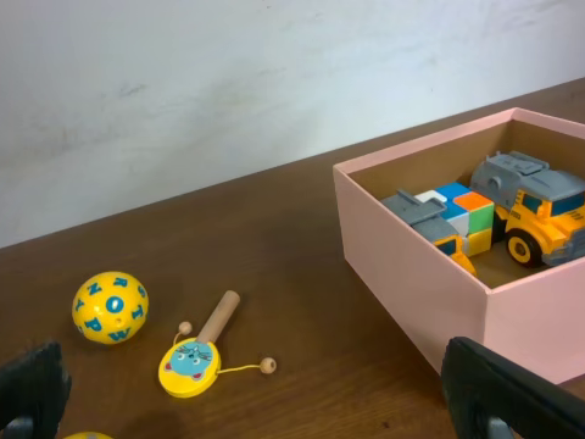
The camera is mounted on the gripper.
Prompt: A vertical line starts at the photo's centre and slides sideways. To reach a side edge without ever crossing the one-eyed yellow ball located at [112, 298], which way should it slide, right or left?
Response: Right.

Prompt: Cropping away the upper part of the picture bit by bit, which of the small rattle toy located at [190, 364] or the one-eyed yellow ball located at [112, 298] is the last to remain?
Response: The small rattle toy.

